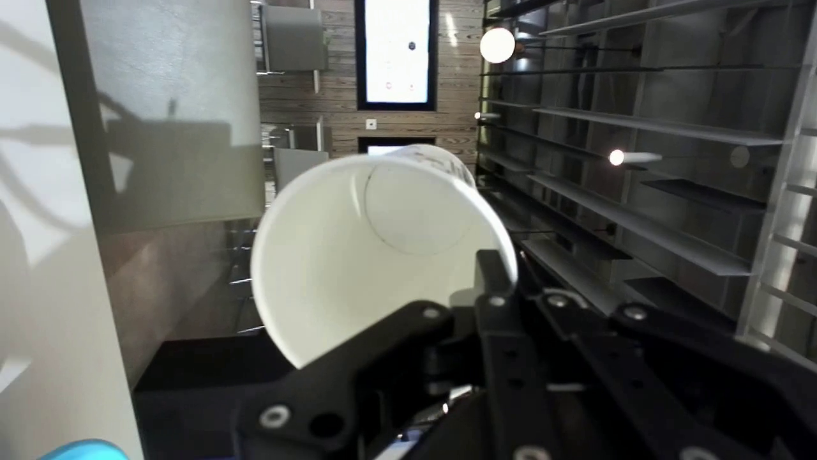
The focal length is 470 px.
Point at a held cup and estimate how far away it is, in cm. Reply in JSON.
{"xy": [358, 281], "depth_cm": 21.0}
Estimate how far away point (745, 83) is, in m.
2.119
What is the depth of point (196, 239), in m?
3.202
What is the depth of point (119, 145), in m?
0.504
